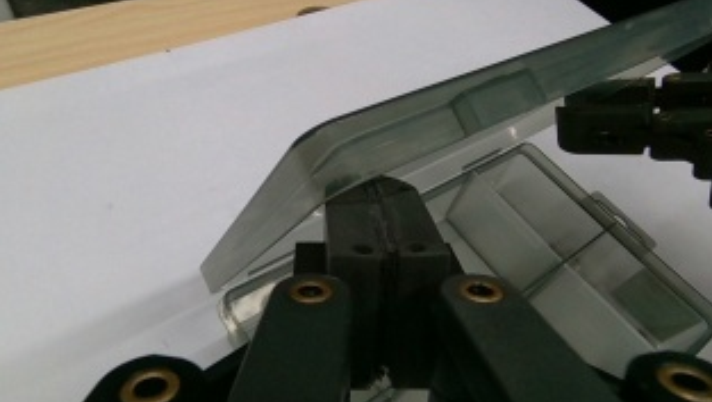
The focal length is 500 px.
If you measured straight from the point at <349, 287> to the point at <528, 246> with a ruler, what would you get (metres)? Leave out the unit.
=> 0.190
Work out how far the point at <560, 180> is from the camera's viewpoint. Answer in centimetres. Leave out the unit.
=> 27.5
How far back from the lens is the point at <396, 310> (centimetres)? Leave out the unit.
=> 8.1
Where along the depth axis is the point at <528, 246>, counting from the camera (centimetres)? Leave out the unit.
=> 25.1
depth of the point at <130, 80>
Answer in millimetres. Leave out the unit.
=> 312
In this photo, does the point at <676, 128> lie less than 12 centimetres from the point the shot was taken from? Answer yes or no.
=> no
